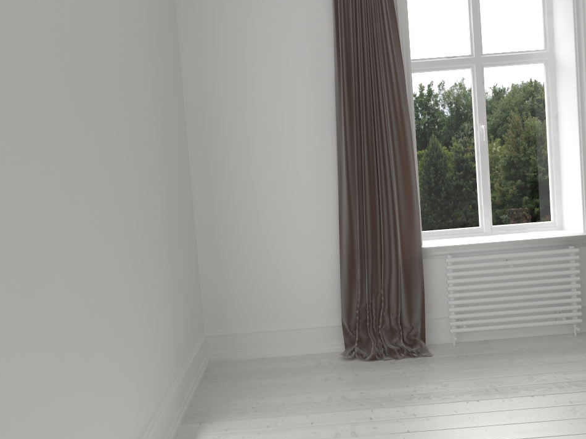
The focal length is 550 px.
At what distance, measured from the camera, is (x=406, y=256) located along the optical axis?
140 inches

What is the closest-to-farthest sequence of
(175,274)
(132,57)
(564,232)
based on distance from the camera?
(132,57), (175,274), (564,232)

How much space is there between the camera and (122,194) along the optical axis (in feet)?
7.09

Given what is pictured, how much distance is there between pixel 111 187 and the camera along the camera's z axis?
2034 millimetres

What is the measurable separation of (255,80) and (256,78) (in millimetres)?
18

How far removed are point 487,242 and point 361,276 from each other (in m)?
0.87

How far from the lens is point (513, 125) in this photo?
13.2 ft

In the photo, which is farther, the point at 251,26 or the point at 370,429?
the point at 251,26

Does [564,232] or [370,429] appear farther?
[564,232]

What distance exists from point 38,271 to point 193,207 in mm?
2288

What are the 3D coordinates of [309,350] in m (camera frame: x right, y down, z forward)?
(0.11, 0.89, 3.73)

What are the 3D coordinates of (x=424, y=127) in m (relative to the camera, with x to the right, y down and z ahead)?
(0.97, -0.68, 4.02)

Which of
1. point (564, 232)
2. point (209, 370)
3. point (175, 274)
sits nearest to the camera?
point (175, 274)

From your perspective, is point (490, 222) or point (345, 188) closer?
point (345, 188)

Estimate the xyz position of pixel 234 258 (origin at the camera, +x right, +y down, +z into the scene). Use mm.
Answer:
(-397, 264, 3711)

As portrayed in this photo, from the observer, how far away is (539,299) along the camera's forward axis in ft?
12.3

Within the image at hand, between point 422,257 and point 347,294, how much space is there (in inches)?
21.5

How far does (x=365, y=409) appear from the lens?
9.03ft

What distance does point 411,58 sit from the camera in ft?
13.1

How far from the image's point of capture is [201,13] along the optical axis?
3.62 m

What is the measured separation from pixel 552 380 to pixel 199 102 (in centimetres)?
270

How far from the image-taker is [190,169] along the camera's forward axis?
368 centimetres

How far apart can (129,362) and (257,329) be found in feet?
5.60
